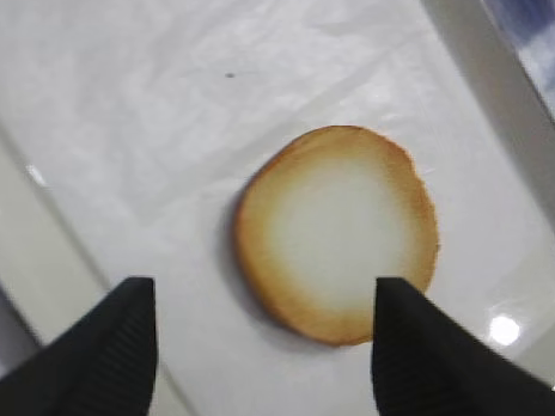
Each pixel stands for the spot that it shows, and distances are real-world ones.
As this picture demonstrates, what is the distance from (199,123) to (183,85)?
1.8 centimetres

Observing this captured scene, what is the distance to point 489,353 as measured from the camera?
0.293 feet

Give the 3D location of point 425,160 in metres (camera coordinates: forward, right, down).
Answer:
(0.295, 0.074, -0.024)

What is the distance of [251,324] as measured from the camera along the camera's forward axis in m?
0.27

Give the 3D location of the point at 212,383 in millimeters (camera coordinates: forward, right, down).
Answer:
(261, -29, 77)

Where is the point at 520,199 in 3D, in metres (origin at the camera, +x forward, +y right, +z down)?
(0.312, 0.128, -0.005)

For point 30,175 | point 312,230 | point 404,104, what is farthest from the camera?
point 404,104

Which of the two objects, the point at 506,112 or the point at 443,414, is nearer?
the point at 443,414

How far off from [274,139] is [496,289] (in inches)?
5.53

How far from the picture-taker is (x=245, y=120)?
0.27 metres

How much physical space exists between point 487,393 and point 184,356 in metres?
0.20

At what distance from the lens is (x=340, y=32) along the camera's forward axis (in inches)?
11.04

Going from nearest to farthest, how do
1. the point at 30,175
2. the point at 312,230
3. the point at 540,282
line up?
the point at 30,175
the point at 312,230
the point at 540,282

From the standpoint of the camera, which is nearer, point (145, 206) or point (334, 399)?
point (145, 206)

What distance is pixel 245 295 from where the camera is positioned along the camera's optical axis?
0.873 feet

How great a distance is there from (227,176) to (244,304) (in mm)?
58

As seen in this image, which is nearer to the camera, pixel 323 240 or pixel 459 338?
pixel 459 338

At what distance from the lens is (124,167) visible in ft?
0.82

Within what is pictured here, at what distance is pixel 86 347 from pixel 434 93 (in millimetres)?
248

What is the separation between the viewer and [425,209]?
10.89 inches

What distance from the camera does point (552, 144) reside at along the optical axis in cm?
29.6

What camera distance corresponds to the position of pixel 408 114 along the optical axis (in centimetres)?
29.2

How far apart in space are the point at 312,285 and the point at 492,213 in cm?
11.1
